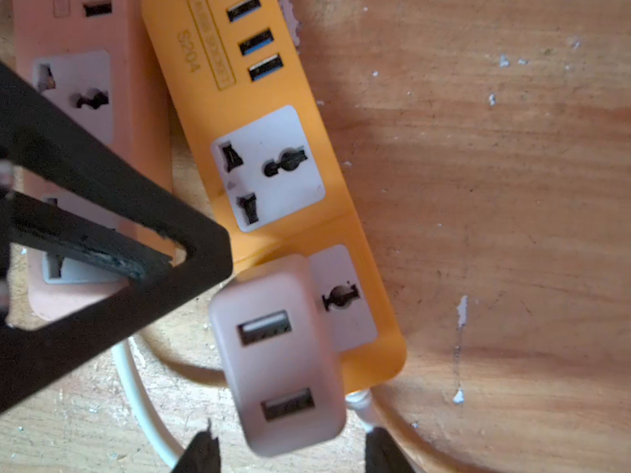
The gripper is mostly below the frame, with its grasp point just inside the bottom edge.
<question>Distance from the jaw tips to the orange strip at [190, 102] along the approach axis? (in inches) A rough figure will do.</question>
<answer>Approx. 3 inches.</answer>
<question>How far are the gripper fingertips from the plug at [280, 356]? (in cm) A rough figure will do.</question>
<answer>2 centimeters.</answer>
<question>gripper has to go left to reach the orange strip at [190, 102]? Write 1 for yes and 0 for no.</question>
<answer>1</answer>
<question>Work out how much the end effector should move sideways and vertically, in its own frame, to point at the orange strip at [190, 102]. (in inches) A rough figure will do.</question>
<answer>Left 2 inches / up 3 inches.</answer>
